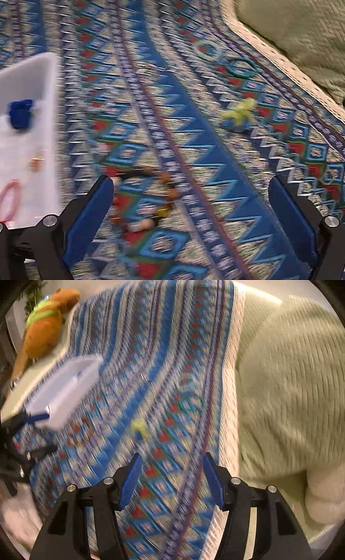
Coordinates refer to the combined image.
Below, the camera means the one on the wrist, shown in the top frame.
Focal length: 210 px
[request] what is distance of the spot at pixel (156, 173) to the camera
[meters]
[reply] approximately 0.23 m
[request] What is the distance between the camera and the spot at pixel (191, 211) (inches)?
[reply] approximately 8 in
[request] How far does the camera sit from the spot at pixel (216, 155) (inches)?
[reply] approximately 9 in
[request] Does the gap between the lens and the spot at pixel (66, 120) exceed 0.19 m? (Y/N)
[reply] Y
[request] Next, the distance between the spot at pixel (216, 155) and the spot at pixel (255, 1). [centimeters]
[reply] approximately 37 cm
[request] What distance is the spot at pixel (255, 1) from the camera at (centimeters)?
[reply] approximately 37 cm
